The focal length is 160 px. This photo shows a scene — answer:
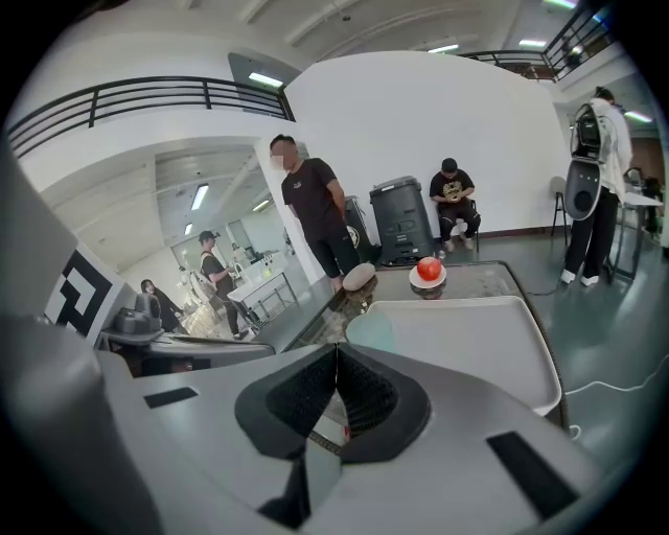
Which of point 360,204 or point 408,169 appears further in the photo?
point 360,204

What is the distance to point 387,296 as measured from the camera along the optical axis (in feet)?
1.645

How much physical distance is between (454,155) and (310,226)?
2039 mm

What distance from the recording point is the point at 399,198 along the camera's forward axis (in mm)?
1510

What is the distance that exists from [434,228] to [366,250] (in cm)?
104.9

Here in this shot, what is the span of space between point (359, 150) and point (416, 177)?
92.1 centimetres

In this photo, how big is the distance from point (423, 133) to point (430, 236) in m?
1.388

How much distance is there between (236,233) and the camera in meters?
4.404

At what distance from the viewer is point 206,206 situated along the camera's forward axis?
3.498 metres

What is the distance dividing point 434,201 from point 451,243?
1.949 feet

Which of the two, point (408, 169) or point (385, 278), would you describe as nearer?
point (385, 278)

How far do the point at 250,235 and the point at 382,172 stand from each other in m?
4.258

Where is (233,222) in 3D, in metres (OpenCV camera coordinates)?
(-3.159, -1.385, 4.317)

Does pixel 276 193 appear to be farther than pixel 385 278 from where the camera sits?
Yes

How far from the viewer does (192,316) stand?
2449mm

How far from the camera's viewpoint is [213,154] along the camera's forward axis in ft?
5.948

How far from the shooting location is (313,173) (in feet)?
3.418

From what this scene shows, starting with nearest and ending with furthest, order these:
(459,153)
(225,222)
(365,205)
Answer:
1. (459,153)
2. (365,205)
3. (225,222)

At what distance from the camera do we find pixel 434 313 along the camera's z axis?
1.103 ft

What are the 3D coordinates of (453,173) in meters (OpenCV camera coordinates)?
(1.286, -1.016, 1.349)

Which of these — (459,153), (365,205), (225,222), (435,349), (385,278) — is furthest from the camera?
(225,222)

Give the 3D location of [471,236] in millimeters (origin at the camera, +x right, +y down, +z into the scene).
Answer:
(1651, -364, 1551)

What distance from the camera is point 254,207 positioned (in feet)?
14.880
